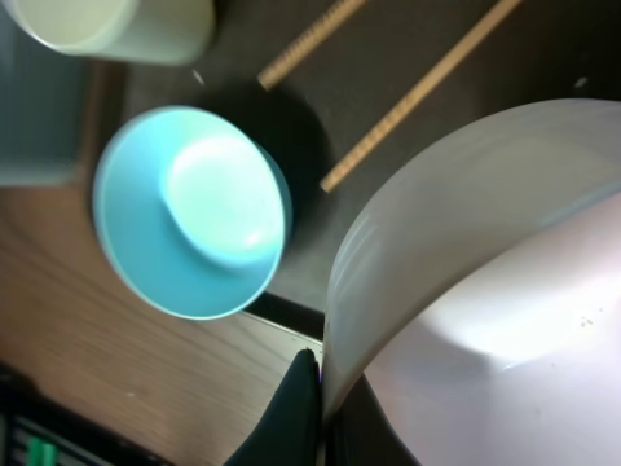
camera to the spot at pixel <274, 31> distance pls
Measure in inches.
9.8 in

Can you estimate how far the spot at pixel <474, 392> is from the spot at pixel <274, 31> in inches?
8.6 in

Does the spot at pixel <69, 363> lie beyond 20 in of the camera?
no

